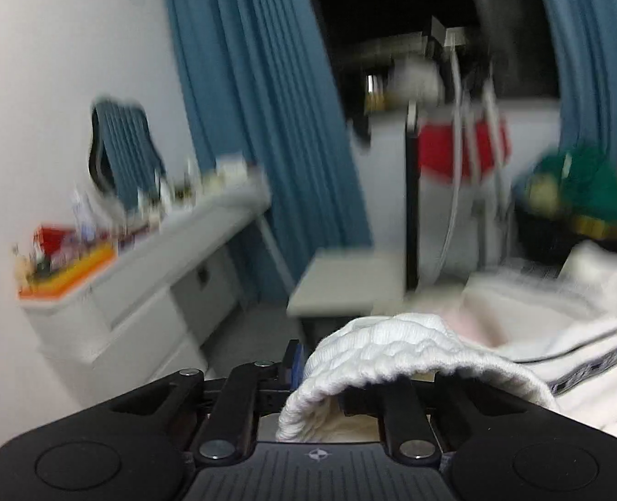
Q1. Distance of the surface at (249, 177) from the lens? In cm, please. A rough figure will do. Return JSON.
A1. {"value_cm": 159}

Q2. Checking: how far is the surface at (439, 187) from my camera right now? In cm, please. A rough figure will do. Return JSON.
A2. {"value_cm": 150}

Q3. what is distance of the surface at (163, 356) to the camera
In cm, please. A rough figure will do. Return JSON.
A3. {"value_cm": 97}

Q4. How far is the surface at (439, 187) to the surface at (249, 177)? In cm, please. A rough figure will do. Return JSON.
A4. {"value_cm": 89}

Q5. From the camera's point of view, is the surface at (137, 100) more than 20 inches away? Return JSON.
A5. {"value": true}

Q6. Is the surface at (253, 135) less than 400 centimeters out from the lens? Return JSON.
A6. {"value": true}

